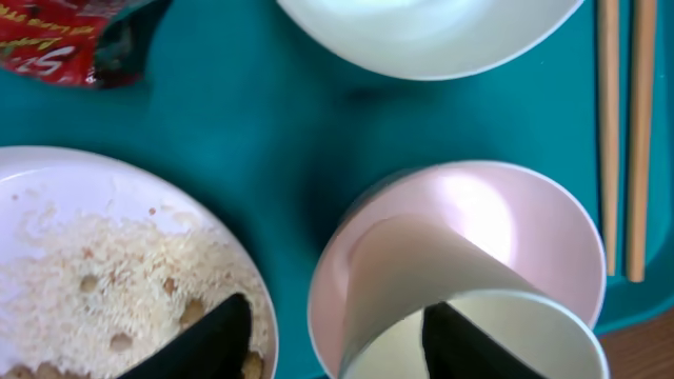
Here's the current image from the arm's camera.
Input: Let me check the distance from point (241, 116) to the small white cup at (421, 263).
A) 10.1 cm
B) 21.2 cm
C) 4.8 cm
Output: A) 10.1 cm
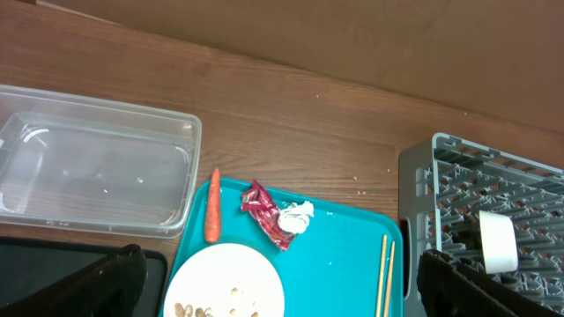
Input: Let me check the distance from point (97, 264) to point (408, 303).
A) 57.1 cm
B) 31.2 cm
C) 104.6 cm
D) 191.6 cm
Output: A) 57.1 cm
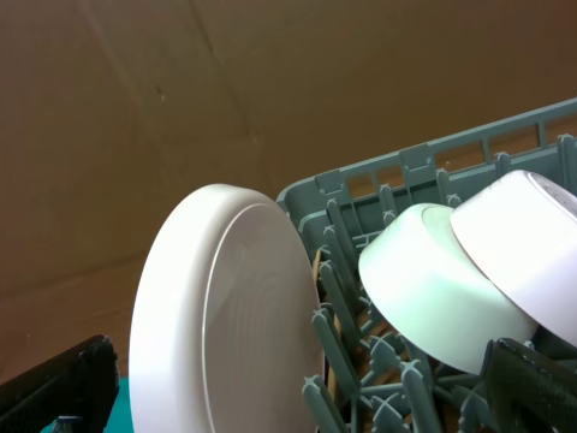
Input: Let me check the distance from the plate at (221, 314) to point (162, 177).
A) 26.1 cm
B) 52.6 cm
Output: B) 52.6 cm
